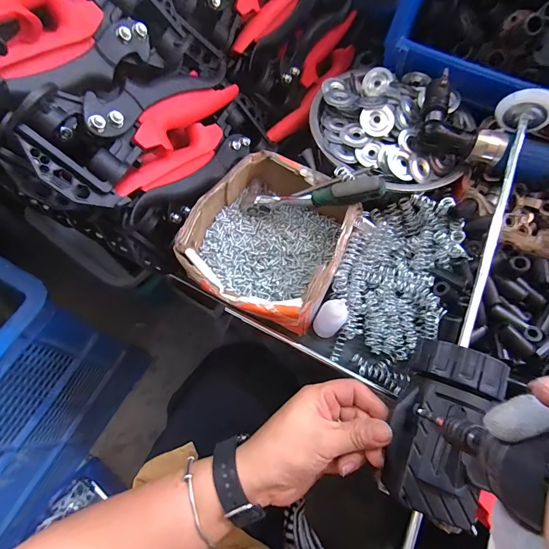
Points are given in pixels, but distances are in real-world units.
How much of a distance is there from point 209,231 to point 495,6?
1.244 feet

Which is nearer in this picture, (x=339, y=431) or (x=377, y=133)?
(x=339, y=431)

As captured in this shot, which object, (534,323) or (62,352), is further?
(62,352)

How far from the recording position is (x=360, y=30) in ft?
1.447

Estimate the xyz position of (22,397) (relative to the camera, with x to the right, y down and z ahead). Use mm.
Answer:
(-375, 183, 496)

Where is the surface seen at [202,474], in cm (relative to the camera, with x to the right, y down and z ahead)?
(-5.9, 16.4, 27.2)

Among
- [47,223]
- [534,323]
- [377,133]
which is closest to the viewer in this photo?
[534,323]

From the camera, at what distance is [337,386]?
283 millimetres

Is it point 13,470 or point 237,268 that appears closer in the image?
point 237,268

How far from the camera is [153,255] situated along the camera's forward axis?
1.099 ft

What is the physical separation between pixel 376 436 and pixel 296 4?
46.2cm

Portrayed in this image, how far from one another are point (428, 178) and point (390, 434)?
0.823 feet

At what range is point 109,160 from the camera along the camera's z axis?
25.1 cm

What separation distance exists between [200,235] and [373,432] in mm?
235

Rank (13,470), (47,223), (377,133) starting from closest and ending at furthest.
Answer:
(377,133) → (13,470) → (47,223)

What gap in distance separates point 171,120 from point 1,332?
13.22 inches

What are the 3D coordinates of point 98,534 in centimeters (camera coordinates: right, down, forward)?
(-13.7, 20.2, 25.8)

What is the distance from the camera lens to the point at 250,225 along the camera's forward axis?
370 mm

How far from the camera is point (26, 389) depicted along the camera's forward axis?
498 mm

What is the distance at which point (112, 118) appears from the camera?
9.76 inches

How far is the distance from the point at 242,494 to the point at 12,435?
45.5 centimetres

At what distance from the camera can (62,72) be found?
24.3 centimetres

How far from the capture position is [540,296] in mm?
313
